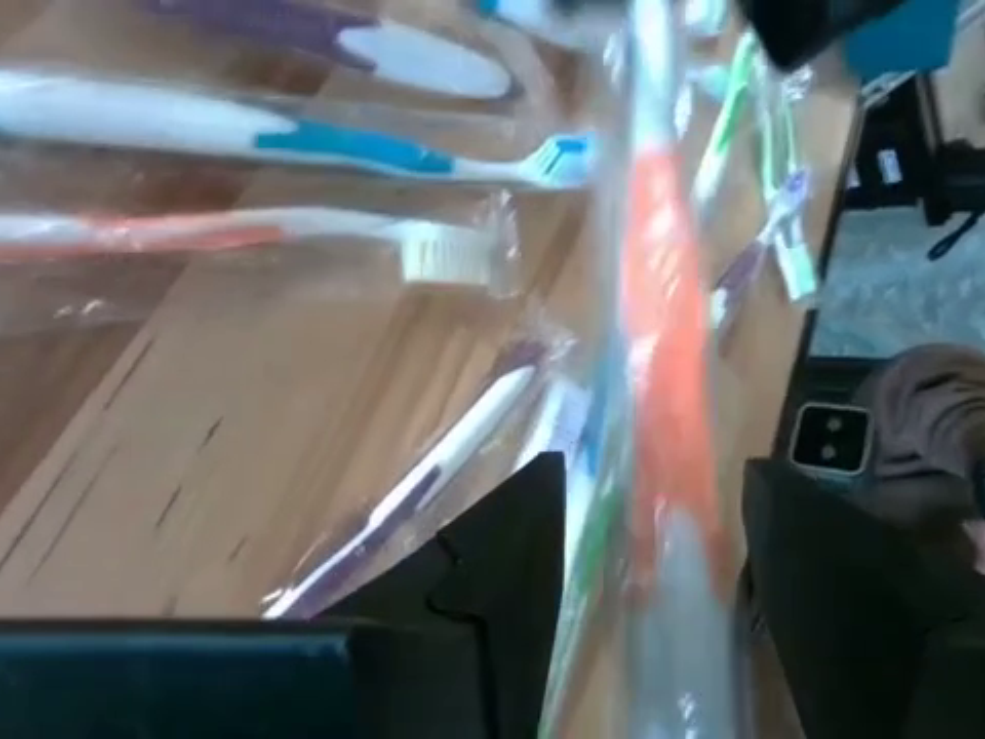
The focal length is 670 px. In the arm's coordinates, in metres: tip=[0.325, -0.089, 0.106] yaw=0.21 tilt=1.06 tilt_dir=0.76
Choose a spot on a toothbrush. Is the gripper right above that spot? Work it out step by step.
Toothbrush: at (407, 54)
Where the gripper would land: (308, 480)
Error right in the image ~ 0.011 m
Error up in the image ~ 0.111 m
Image right, in the arm's axes = (cos(yaw), sin(yaw)) = (cos(0.21), sin(0.21)) = (0.978, 0.208)
Image up, in the arm's axes = (-sin(yaw), cos(yaw)) = (-0.208, 0.978)
Move = error right * image right + error up * image up = 0.011 * (0.978, 0.208) + 0.111 * (-0.208, 0.978) = (-0.012, 0.111) m
Target = tip + move = (0.325, -0.089) + (-0.012, 0.111) = (0.313, 0.022) m
Distance to move = sqrt((-0.012)**2 + 0.111**2) = 0.112 m
Lined up (within 0.02 m)? 0.112 >= 0.02, so no
